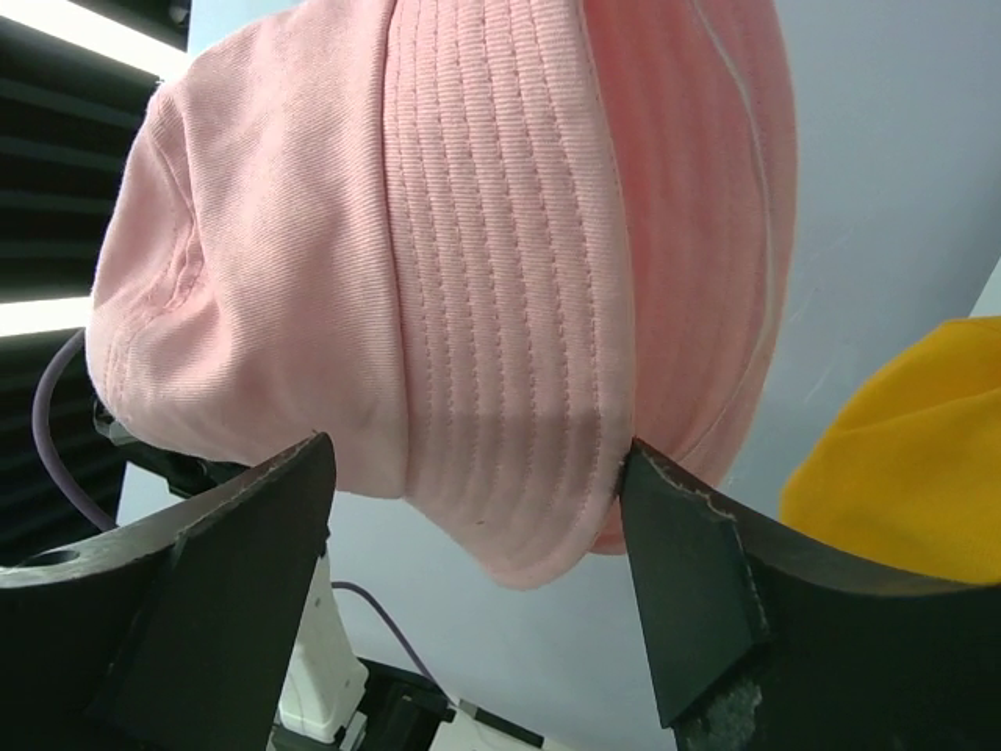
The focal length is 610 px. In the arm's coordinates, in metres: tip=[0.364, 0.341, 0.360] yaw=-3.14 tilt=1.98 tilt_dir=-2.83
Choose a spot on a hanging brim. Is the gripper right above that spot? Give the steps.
Hanging brim: at (501, 313)
Spot straight below the gripper: (475, 452)
Offset right in the picture ~ 0.026 m
Offset up in the picture ~ -0.023 m (measured in the arm's xy plane; from this camera angle, the point appears above the landing spot)
Picture right, in the arm's axes = (cos(yaw), sin(yaw)) = (cos(-3.14), sin(-3.14)) = (-1.000, -0.002)
Picture up, in the arm's axes = (-sin(yaw), cos(yaw)) = (0.002, -1.000)
Move = offset right * picture right + offset up * picture up = 0.026 * (-1.000, -0.002) + (-0.023) * (0.002, -1.000) = (-0.026, 0.023) m
New position = tip + move = (0.364, 0.341) + (-0.026, 0.023) = (0.338, 0.364) m
Length of the move = sqrt((-0.026)**2 + 0.023**2) = 0.035 m
Lined up (within 0.02 m)? 0.035 >= 0.02, so no
